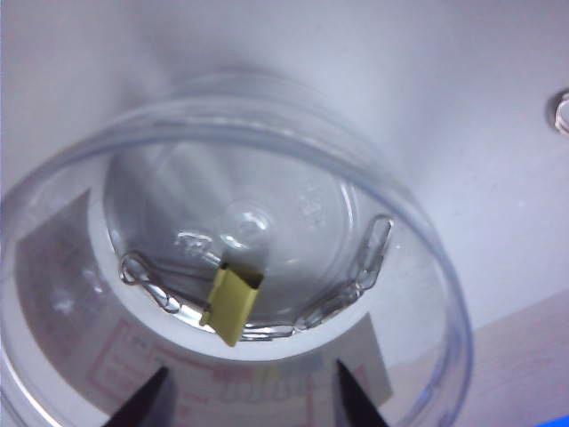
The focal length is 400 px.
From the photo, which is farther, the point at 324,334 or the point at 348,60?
the point at 324,334

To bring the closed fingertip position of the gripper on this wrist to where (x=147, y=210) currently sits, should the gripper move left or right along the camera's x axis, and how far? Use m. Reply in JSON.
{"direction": "left", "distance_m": 0.040}

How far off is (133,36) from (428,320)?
0.141m

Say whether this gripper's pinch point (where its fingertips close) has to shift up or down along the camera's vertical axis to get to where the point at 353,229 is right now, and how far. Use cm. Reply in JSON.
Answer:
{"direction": "up", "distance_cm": 3.3}

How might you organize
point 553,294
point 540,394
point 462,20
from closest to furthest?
point 462,20, point 553,294, point 540,394

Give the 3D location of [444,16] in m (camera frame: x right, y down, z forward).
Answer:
(0.042, -0.054, 0.111)

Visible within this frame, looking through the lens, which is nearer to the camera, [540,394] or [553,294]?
[553,294]

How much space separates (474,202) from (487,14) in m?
0.056

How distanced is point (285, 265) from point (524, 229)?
0.272 ft

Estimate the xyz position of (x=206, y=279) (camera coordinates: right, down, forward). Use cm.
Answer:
(-3.1, 2.3, 14.5)

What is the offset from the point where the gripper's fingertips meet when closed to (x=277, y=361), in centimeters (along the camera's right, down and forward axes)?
(0.3, 2.3, 7.2)

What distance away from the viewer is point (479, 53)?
115mm

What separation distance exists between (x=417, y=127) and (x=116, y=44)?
9.0cm

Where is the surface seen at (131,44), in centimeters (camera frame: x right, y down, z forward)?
(-4.5, -4.7, 11.4)

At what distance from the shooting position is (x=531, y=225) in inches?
5.43

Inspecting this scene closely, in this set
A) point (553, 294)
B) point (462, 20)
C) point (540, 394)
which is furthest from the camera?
point (540, 394)

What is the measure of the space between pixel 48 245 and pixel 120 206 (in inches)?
1.28

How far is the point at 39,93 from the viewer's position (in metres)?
0.119

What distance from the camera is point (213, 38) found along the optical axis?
11.3cm

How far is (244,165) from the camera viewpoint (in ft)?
0.421

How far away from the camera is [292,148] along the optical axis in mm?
126

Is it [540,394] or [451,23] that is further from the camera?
[540,394]

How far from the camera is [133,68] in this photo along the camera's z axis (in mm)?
116

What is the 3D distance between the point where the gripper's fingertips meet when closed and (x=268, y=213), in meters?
0.055

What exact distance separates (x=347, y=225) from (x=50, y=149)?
97mm

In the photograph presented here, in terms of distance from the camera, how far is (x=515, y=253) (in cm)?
14.2

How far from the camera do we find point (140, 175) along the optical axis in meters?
0.132
